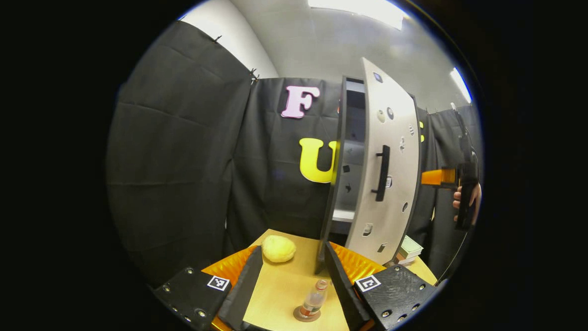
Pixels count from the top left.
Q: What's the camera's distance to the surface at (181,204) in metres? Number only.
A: 0.846
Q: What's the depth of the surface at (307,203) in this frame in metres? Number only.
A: 1.056
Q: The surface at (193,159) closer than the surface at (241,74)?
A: yes
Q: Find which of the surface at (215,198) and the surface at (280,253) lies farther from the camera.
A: surface at (215,198)
